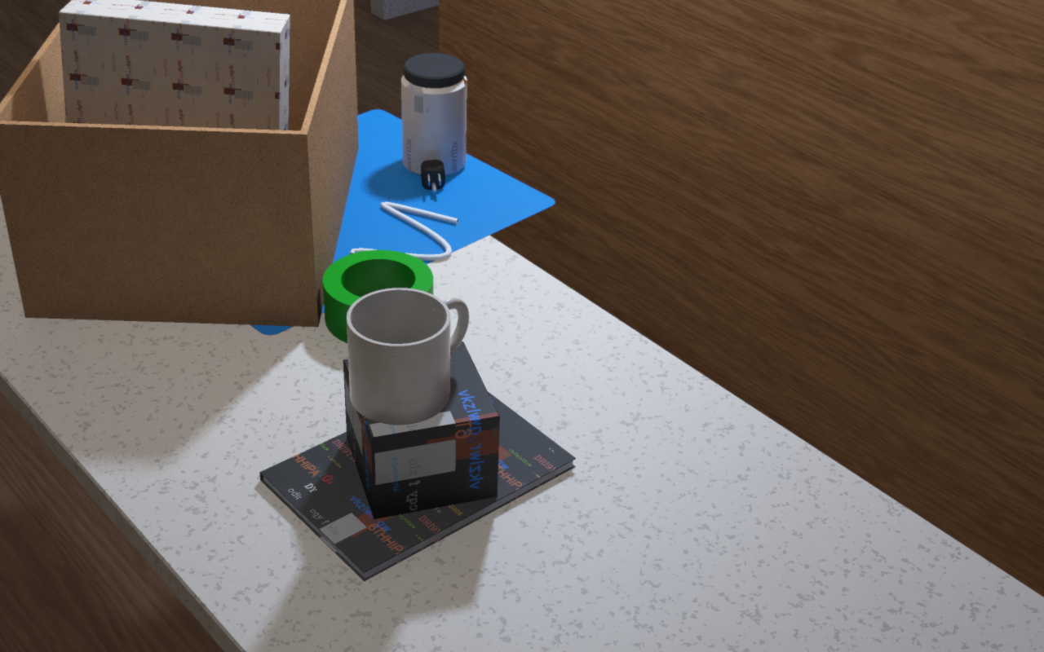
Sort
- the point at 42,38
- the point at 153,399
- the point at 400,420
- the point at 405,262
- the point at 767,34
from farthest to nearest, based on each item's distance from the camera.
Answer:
the point at 42,38 → the point at 767,34 → the point at 405,262 → the point at 153,399 → the point at 400,420

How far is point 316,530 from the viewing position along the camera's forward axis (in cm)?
117.8

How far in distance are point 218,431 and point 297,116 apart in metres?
0.568

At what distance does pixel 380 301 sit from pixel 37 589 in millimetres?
1256

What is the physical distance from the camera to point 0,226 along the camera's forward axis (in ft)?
5.162

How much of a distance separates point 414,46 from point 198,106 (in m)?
2.583

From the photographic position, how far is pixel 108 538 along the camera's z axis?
2261mm

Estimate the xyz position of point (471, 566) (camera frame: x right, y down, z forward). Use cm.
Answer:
(-4.2, 19.9, 115.4)

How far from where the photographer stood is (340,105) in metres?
1.556

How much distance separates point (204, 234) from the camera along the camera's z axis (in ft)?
4.488

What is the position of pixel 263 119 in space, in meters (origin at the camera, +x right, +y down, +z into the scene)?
(-0.263, -0.210, 1.414)

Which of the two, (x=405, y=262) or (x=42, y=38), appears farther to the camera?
(x=42, y=38)

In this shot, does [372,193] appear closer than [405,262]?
No

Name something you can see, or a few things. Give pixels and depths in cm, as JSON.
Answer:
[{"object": "mug", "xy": [406, 368], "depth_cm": 111.3}, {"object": "plug", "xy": [432, 174], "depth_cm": 166.1}]

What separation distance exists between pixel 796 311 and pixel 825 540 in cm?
59.0

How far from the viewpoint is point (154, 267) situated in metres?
1.390

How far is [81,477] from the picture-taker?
1.249 m

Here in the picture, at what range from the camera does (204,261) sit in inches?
54.55
